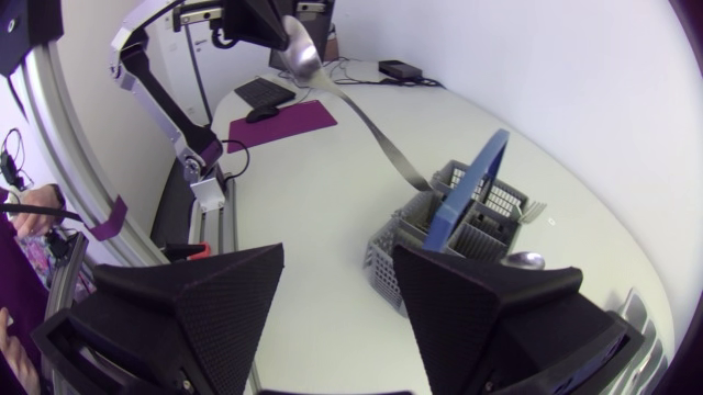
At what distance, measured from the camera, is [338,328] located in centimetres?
30.7

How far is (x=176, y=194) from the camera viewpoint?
1.75m

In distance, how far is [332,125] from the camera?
76.2 cm

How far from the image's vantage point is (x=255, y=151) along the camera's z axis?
680 mm

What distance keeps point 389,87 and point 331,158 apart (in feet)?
1.92

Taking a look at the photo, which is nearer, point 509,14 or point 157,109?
point 157,109

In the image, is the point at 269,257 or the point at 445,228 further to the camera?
the point at 445,228

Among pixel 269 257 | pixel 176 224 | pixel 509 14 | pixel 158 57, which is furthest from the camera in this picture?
pixel 158 57

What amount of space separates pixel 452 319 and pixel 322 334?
300 mm

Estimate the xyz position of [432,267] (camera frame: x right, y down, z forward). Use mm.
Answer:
(30, 27, 75)

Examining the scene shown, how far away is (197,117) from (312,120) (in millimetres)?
2436

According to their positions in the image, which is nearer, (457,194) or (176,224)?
(457,194)

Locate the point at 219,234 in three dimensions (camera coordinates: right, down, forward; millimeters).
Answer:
(-219, 88, 404)

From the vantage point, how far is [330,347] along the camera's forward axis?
0.29 meters

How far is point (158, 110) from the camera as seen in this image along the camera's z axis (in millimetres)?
353

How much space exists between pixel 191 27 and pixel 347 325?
9.647 ft

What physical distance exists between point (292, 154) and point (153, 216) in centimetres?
159.7

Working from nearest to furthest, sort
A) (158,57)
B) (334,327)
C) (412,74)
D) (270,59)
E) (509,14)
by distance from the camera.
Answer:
(334,327) < (509,14) < (412,74) < (270,59) < (158,57)

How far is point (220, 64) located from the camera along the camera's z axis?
227.5cm

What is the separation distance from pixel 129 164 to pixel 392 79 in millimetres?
1776

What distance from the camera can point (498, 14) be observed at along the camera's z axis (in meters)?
0.57

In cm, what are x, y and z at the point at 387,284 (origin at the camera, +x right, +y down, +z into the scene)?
(6.0, 13.1, 30.5)

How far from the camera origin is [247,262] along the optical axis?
3.03 inches
